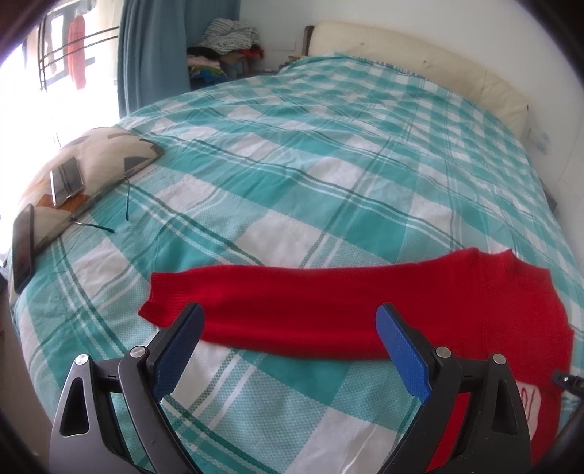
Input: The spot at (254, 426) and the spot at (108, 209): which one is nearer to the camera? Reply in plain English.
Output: Should be the spot at (254, 426).
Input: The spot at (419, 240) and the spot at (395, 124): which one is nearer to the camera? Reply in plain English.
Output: Should be the spot at (419, 240).
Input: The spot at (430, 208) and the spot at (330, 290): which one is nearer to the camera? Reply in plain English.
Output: Should be the spot at (330, 290).
